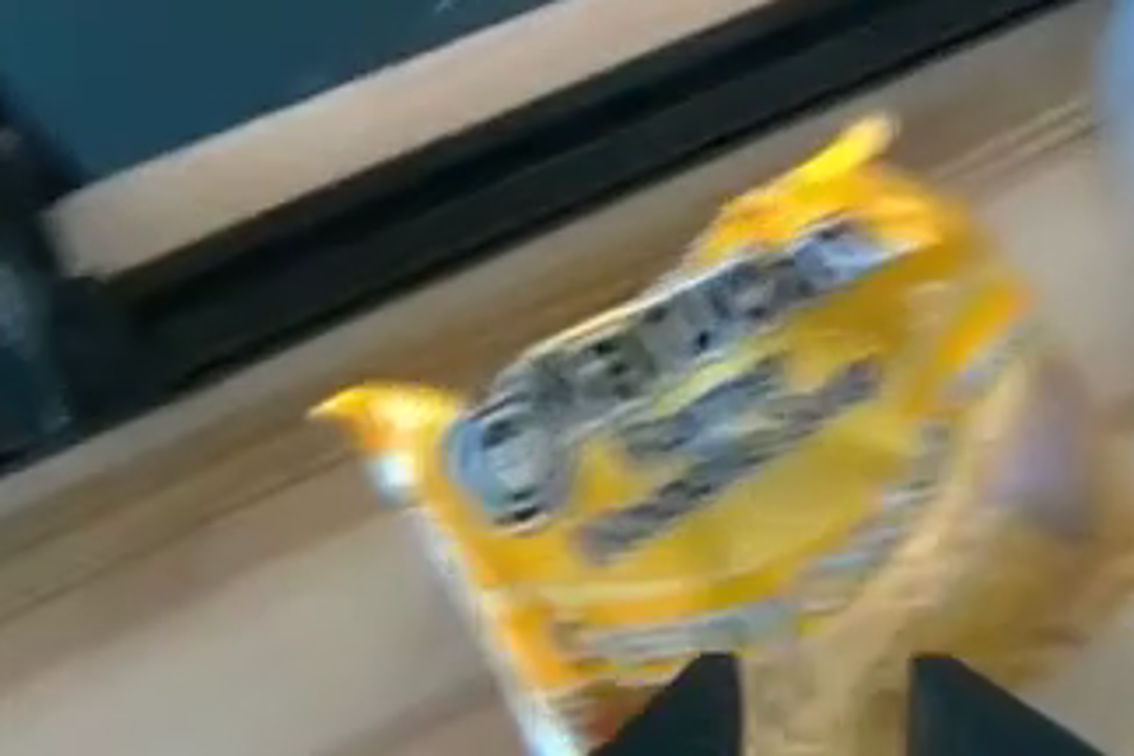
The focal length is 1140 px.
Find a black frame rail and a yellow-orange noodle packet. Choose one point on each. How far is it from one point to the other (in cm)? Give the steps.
Black frame rail: at (313, 208), depth ≈ 20.9 cm
Yellow-orange noodle packet: at (764, 484), depth ≈ 19.6 cm
Gap across the image ≈ 9.8 cm
Depth gap = 20.9 − 19.6 = 1.3 cm
Total distance = √(gap across the image² + depth gap²) = √(9.8² + 1.3²) = 9.9 cm
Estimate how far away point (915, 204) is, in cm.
21.1
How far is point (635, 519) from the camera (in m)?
0.188
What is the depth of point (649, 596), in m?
0.188
